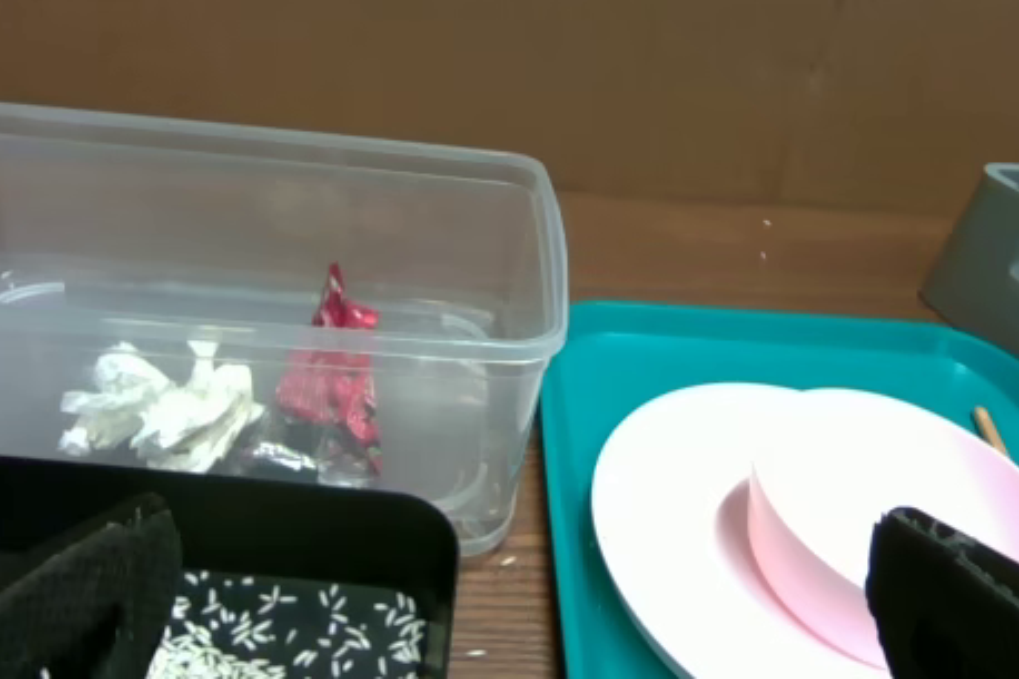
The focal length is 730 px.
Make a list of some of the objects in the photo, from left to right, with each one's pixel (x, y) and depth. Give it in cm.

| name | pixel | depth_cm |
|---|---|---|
| crumpled white tissue | [192, 426] | 25.3 |
| red candy wrapper | [334, 392] | 25.0 |
| white plate | [670, 481] | 32.2 |

